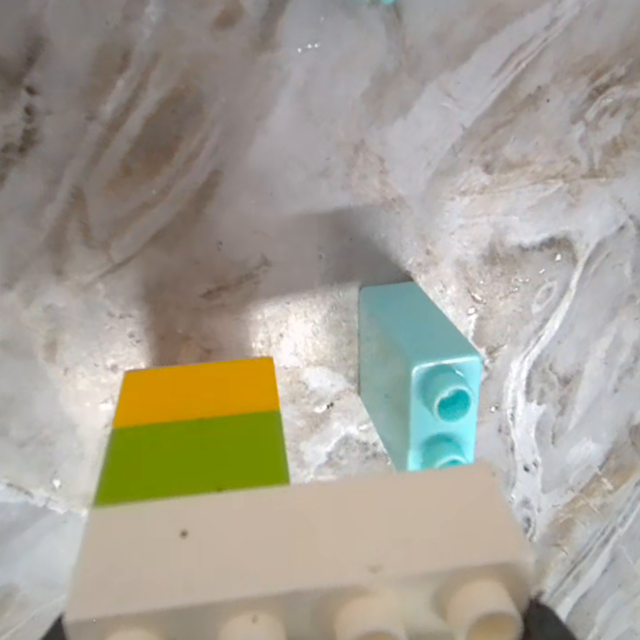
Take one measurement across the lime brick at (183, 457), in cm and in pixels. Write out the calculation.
True span ~ 3.0 cm
Opposite edges: (103, 468), (283, 445)
Span in pixels = sqrt((283 - 103)**2 + (468 - 445)**2) = 181 px
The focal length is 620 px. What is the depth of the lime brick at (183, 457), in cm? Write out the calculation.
Distance from the camera = focal length * true span / span in pixels = 620 * 3.0 / 181 = 10.3 cm
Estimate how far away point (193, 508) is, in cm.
9.4
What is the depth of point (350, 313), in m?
0.16
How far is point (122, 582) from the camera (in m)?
0.08
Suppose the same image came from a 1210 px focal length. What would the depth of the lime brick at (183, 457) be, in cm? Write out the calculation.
Distance from the camera = focal length * true span / span in pixels = 1210 * 3.0 / 181 = 20.1 cm
